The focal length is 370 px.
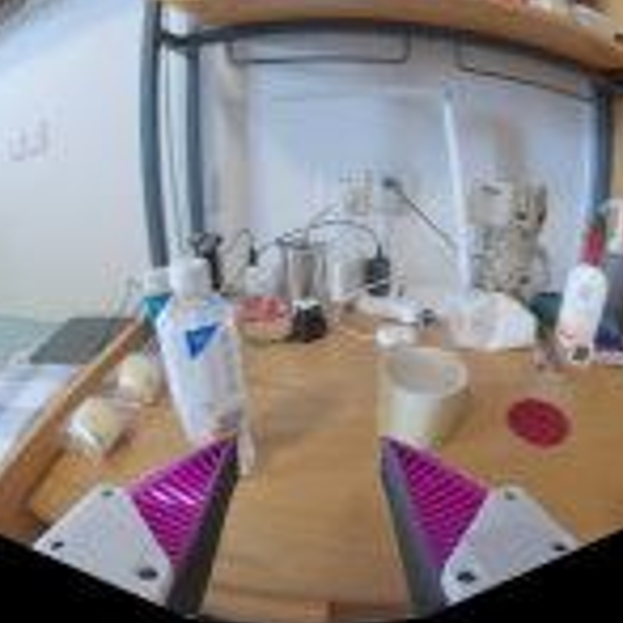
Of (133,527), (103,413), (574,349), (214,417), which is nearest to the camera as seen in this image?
(133,527)

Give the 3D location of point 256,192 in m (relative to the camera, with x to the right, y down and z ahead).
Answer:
(-0.108, -0.231, 0.692)

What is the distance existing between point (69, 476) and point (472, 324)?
23.15 inches

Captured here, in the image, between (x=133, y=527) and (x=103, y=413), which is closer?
(x=133, y=527)

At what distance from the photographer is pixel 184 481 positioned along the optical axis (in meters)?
0.110

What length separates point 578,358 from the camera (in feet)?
1.612

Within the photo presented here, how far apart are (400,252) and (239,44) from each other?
52.1 centimetres

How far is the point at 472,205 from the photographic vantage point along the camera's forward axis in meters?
0.613

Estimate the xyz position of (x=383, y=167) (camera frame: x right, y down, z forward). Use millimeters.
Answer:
(136, -268, 648)

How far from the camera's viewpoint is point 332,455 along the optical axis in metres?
0.383

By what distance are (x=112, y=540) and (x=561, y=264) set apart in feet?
2.865

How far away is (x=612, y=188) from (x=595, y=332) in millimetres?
313

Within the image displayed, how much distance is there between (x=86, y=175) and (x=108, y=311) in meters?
0.363

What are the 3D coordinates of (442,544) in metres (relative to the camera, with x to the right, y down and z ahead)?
(0.034, 0.061, 0.078)

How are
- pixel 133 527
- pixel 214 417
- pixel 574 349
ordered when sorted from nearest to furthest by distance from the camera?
pixel 133 527, pixel 214 417, pixel 574 349

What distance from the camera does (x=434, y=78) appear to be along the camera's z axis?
0.564m

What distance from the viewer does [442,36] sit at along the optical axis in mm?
438

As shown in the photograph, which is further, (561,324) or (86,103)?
(86,103)

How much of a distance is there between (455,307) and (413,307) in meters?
0.098

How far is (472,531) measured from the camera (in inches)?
3.04

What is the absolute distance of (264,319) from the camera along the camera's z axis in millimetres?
662

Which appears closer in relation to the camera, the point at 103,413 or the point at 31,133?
the point at 103,413

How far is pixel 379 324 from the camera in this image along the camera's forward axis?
649 mm
